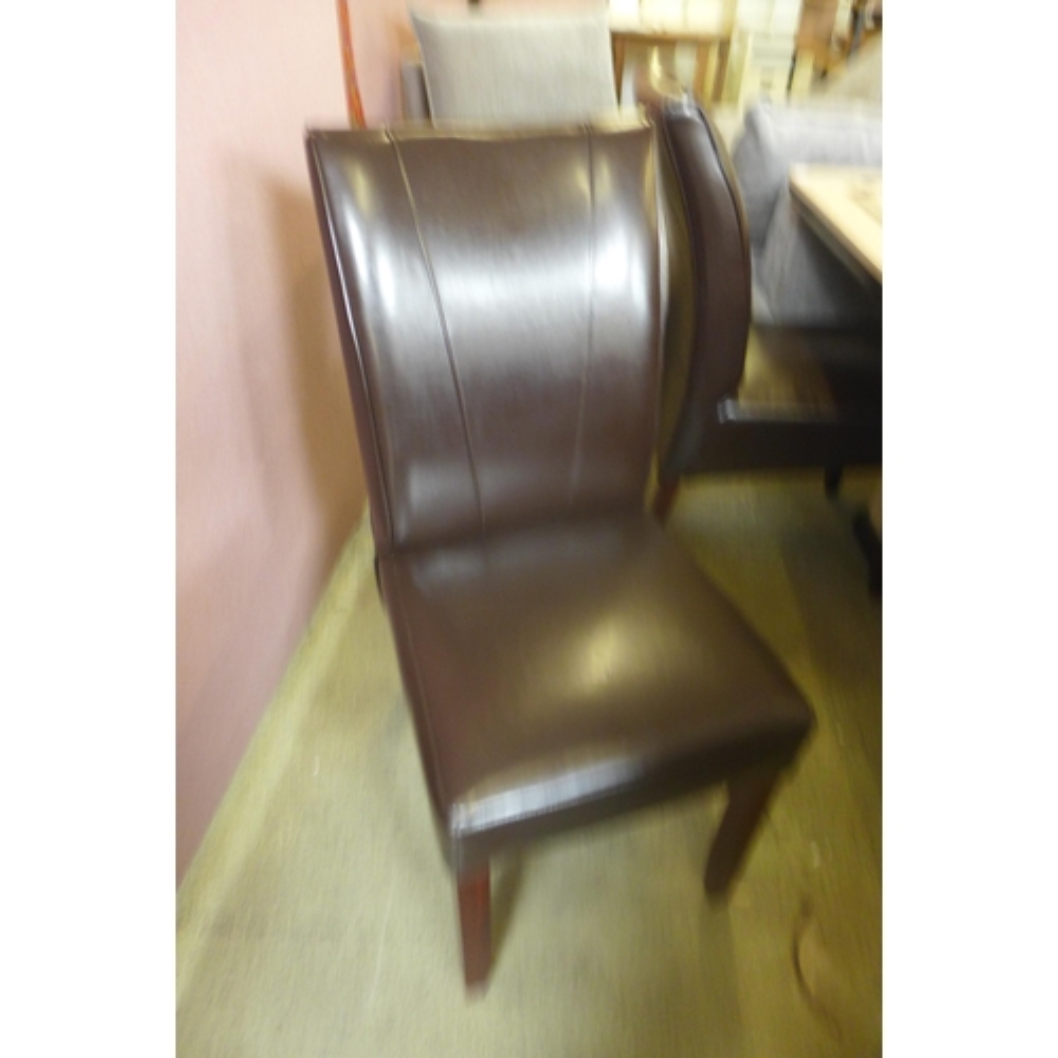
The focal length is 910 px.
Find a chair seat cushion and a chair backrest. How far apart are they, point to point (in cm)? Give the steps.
Chair seat cushion: pixel (578, 678), depth ≈ 102.5 cm
Chair backrest: pixel (494, 322), depth ≈ 108.8 cm
Difference across the image ≈ 42.8 cm
Depth difference = 108.8 − 102.5 = 6.3 cm
Distance = √(difference across the image² + depth difference²) = √(42.8² + 6.3²) = 43.3 cm
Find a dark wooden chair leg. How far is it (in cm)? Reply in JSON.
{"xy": [737, 826], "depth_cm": 117.3}
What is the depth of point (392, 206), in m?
1.019
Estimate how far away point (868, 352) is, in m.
1.624
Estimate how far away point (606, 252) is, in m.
1.111
